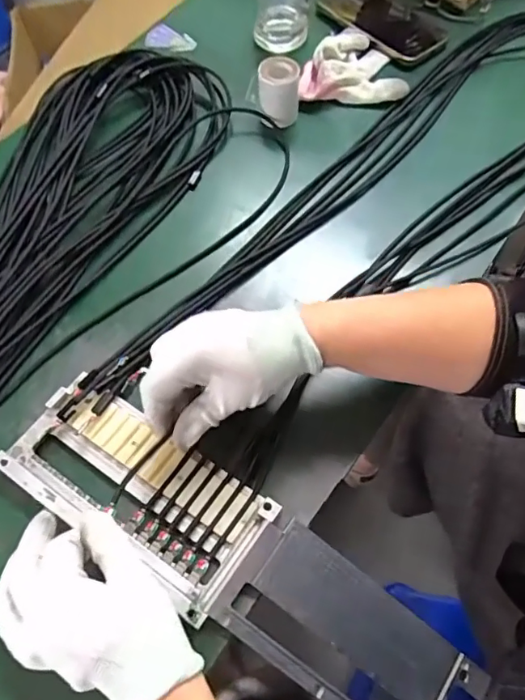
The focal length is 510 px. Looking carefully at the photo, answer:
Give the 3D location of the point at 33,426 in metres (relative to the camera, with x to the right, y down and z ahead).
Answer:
(-0.184, 0.064, 0.408)

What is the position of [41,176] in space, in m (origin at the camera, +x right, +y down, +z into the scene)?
(-0.223, -0.170, 0.538)

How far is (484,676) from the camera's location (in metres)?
0.373

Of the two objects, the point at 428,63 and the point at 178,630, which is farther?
the point at 428,63

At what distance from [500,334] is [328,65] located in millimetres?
396

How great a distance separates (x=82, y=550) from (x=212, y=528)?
0.093m

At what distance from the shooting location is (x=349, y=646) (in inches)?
13.94

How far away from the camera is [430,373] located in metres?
0.375

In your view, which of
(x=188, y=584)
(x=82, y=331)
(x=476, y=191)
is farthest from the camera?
(x=476, y=191)

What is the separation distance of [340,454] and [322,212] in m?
0.243

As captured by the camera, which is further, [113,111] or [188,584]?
[113,111]

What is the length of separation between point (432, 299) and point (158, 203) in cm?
28.8

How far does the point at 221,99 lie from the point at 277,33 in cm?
11.9

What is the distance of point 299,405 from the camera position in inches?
16.75

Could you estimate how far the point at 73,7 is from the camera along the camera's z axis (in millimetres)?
1566

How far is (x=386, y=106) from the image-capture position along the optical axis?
23.31 inches

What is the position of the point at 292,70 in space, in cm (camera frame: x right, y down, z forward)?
(3.0, -27.6, 54.6)

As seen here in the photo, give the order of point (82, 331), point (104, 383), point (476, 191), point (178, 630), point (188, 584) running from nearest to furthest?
point (178, 630)
point (188, 584)
point (104, 383)
point (82, 331)
point (476, 191)

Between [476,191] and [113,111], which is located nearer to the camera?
[476,191]

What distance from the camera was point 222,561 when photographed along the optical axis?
1.178 ft

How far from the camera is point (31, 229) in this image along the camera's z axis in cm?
50.2

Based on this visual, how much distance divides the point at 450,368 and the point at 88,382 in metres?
0.285

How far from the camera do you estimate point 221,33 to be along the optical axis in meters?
0.661
